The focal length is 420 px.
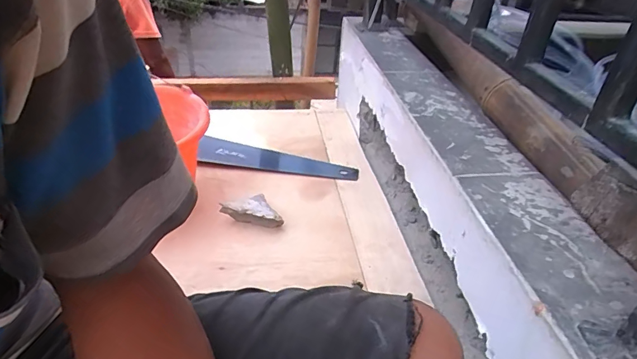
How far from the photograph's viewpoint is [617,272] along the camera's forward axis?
0.379m

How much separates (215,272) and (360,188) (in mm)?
310

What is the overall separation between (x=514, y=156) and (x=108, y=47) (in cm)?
47.5

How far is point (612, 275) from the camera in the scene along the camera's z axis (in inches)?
14.81

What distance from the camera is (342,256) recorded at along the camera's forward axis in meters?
0.644

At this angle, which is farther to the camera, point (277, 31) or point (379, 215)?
point (277, 31)

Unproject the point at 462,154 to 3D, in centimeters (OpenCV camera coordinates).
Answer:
(18.3, -3.2, 53.8)

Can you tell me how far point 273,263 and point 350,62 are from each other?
520 mm

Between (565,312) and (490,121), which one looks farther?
(490,121)

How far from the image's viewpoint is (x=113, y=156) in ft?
0.857

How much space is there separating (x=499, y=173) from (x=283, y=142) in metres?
0.519

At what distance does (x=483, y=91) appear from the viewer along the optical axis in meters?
0.643

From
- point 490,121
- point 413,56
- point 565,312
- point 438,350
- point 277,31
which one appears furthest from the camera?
point 277,31

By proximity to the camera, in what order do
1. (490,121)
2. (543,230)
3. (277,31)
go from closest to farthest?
(543,230), (490,121), (277,31)

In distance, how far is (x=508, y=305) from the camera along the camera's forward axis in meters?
0.391

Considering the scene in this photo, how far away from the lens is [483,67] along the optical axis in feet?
2.058

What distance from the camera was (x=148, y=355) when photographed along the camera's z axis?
0.308 meters

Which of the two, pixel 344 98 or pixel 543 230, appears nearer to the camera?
pixel 543 230

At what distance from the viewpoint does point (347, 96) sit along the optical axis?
0.997 metres

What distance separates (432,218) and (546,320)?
220mm

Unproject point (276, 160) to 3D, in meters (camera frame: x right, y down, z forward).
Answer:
(-0.085, -0.038, 0.863)

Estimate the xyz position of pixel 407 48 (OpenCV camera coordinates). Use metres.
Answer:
(0.181, -0.264, 0.859)

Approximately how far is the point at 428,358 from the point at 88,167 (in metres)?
0.313
